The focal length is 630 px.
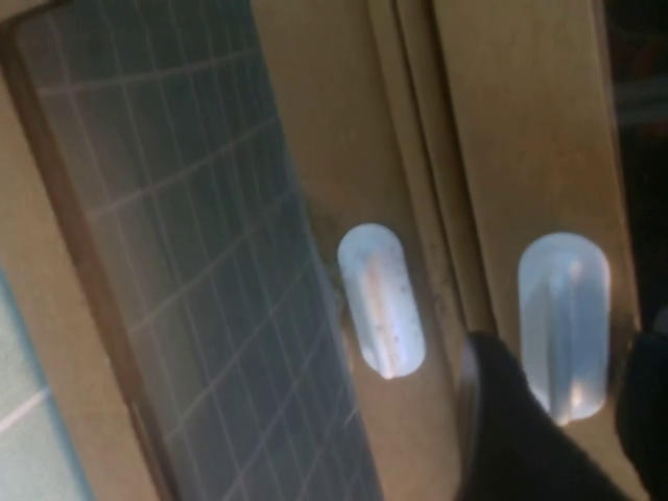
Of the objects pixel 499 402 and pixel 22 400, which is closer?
pixel 499 402

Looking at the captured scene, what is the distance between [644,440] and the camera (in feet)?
0.357

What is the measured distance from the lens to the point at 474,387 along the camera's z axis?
9.0 cm

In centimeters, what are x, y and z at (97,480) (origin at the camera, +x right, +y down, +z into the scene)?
(-7.4, 7.2, 20.5)

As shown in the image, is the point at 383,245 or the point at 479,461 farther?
the point at 383,245

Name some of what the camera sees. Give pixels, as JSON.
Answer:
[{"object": "handle", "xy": [564, 307]}]

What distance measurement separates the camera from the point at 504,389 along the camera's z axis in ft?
0.288

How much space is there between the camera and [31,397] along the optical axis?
199 millimetres

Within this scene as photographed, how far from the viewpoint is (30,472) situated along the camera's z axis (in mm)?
196

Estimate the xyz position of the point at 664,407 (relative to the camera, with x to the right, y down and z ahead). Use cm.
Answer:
(5.5, 2.4, 10.3)

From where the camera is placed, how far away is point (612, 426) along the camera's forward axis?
0.408 feet

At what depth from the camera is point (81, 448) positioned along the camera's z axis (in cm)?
20.3

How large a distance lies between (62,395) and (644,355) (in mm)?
165

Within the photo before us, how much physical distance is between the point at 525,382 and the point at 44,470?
16.7 centimetres

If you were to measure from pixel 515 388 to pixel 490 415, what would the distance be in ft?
0.035

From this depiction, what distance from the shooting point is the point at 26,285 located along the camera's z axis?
0.615 ft

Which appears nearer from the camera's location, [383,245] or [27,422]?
[383,245]
